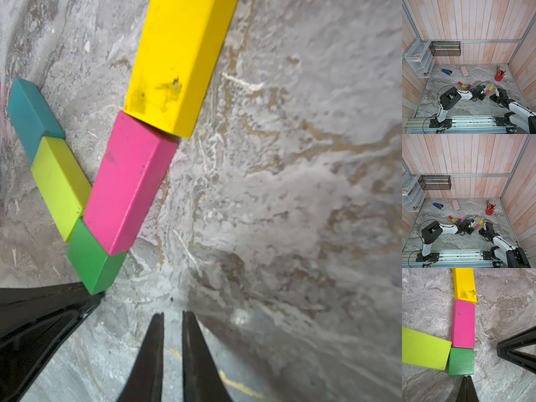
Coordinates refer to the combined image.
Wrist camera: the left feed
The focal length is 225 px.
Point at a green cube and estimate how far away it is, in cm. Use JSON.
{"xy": [94, 258], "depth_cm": 12.2}
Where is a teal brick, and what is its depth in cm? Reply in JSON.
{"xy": [33, 115], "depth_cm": 15.3}
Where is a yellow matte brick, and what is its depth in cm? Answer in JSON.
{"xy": [176, 63], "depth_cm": 8.4}
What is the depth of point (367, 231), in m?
0.066
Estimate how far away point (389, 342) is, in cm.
6.5
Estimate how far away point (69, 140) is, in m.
0.155
